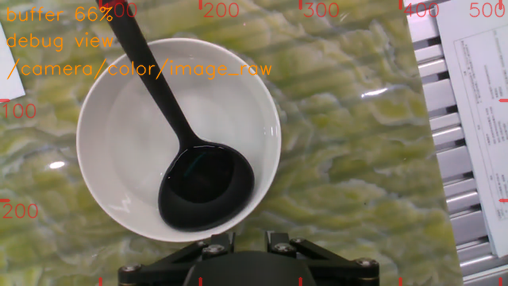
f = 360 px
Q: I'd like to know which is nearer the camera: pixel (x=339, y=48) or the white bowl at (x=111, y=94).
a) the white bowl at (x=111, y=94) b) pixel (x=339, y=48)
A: a)
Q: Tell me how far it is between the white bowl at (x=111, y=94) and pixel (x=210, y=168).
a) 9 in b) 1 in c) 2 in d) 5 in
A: d)
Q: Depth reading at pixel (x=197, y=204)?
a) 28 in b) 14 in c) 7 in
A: b)
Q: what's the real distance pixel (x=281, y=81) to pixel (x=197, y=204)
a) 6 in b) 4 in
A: a)
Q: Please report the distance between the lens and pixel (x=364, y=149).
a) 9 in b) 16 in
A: b)
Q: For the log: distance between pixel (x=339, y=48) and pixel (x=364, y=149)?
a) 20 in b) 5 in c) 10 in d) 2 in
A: b)
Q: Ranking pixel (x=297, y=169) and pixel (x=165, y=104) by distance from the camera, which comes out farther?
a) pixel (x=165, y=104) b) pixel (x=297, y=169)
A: b)
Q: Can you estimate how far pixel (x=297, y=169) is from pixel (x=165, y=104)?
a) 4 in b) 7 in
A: b)
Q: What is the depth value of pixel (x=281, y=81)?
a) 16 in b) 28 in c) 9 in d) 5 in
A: a)
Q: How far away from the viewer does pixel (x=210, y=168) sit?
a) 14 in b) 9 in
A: a)
